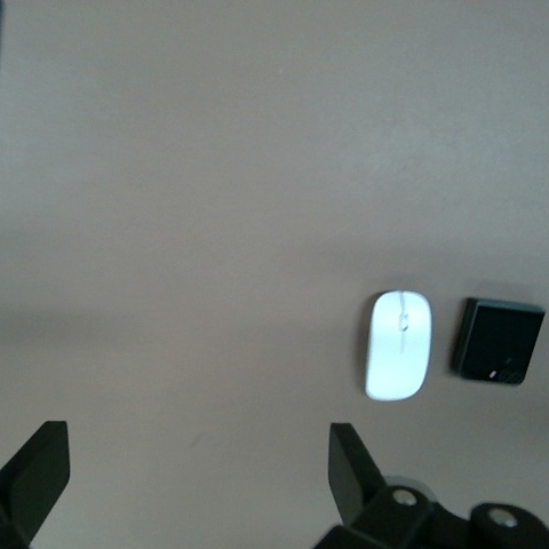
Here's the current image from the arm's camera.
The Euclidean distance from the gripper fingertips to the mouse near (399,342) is 30.6 centimeters.
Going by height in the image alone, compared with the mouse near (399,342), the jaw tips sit lower.
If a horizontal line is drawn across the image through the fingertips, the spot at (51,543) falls below it.
